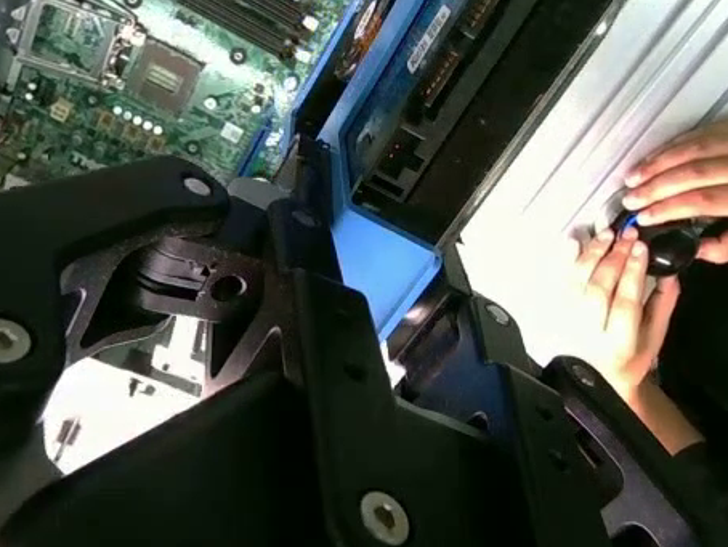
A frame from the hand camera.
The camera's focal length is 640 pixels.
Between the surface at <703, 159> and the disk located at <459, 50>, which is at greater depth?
The farther one is the surface at <703, 159>.
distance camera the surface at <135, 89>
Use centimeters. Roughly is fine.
Looks like 42 centimeters.
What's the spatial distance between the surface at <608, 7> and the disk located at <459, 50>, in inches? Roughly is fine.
My estimate is 1 inch.
